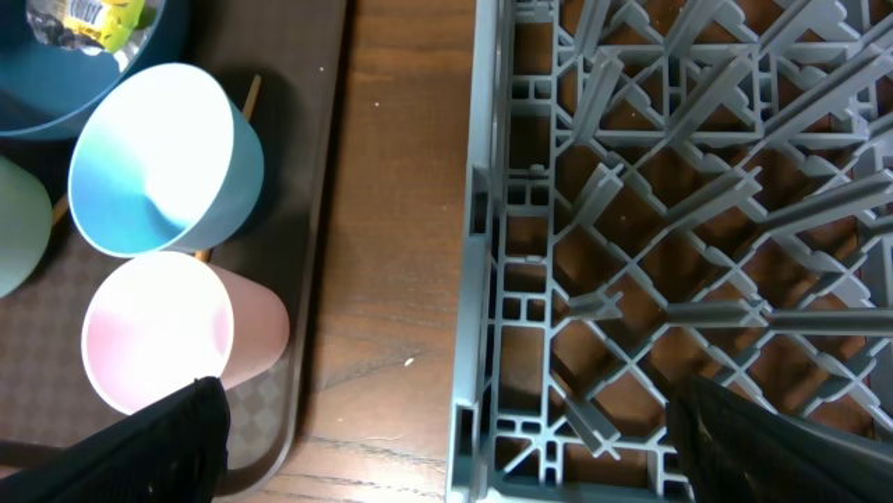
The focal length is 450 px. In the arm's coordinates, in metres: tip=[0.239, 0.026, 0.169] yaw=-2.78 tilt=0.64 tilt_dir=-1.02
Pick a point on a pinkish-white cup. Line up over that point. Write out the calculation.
Pinkish-white cup: pixel (184, 323)
Spot straight below the gripper: (470, 382)
Offset right in the image: about -0.170 m
Offset up in the image: about 0.023 m
Image right, in the arm's axes = (cos(yaw), sin(yaw)) = (cos(-2.78), sin(-2.78)) = (-0.935, -0.354)
Image up, in the arm's axes = (-sin(yaw), cos(yaw)) = (0.354, -0.935)
Move = offset right * image right + offset up * image up = -0.170 * (-0.935, -0.354) + 0.023 * (0.354, -0.935) = (0.167, 0.039) m
New position = tip + move = (0.239, 0.026) + (0.167, 0.039) = (0.406, 0.065) m
Distance to move = sqrt(0.167^2 + 0.039^2) = 0.171 m
Lined up before the move (within 0.02 m)? 0.171 >= 0.02, so no
